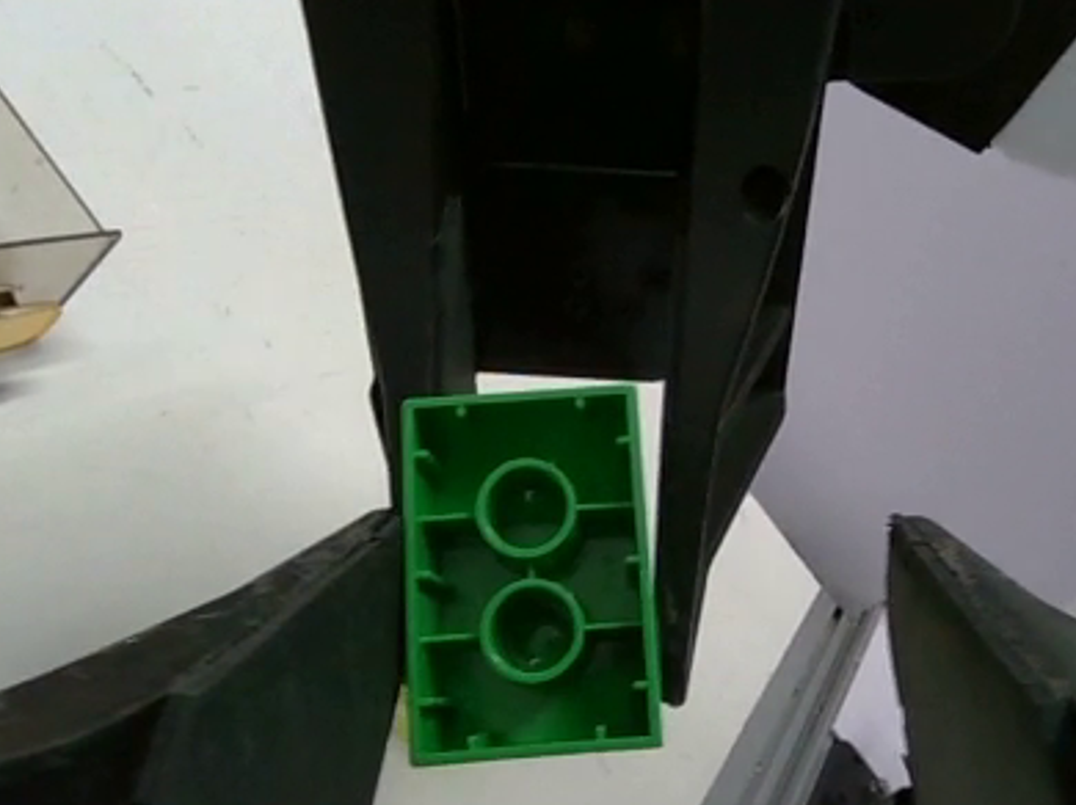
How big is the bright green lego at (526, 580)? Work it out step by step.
Physical span ≈ 4.7 cm
Edges: (515, 396), (538, 753)
Apparent span = √((538 - 515)² + (753 - 396)²) = 358 px
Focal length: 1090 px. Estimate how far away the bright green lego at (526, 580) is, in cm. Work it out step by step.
Depth = focal length · physical span / apparent span = 1090 · 4.7 / 358 = 14.3 cm
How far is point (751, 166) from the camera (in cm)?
16.6
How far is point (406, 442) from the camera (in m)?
0.141
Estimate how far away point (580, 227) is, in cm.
20.2
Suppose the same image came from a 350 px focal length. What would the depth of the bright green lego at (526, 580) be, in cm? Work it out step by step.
Depth = focal length · physical span / apparent span = 350 · 4.7 / 358 = 4.6 cm
